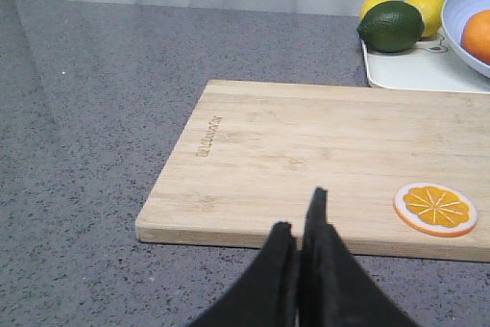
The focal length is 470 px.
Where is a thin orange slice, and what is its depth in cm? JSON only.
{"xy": [429, 207], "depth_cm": 33.9}
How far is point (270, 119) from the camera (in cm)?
44.7
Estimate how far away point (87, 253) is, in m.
0.315
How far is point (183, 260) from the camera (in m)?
0.314
